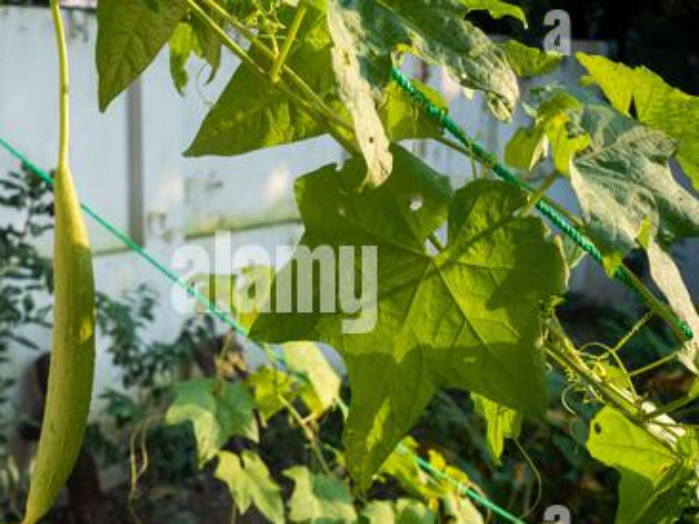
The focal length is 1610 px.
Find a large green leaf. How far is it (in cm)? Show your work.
Position in the image: (427, 298)
Opposite edges: (397, 149), (423, 408)
Size in the image = sqrt((423 - 397)**2 + (408 - 149)**2) = 260 px
Real size ~ 16.3 cm
Depth = focal length * real size / size in the image = 1610 * 16.3 / 260 = 100.9 cm
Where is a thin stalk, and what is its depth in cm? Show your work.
Position in the image: (587, 376)
Opposite edges: (545, 343), (637, 414)
Size in the image = sqrt((637 - 545)**2 + (414 - 343)**2) = 116 px
Real size ~ 7.6 cm
Depth = focal length * real size / size in the image = 1610 * 7.6 / 116 = 105.5 cm
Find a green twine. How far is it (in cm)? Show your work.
Position in the image: (524, 185)
Opposite edges: (395, 75), (692, 338)
Size in the image = sqrt((692 - 395)**2 + (338 - 75)**2) = 397 px
Real size ~ 26.0 cm
Depth = focal length * real size / size in the image = 1610 * 26.0 / 397 = 105.4 cm
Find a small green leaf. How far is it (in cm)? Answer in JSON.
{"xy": [639, 477], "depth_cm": 119.0}
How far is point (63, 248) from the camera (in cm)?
87.6
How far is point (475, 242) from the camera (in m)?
0.997
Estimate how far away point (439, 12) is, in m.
0.883
